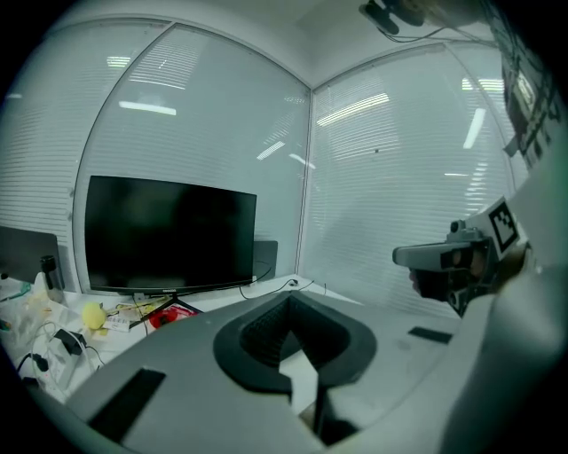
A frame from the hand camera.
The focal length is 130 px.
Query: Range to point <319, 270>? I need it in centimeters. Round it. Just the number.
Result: 83
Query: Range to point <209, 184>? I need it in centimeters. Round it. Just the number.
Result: 55
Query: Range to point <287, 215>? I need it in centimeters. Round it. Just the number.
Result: 86
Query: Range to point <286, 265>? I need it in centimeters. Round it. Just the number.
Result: 90
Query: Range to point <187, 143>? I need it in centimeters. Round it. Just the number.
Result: 46
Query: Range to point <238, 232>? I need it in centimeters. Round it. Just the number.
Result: 48
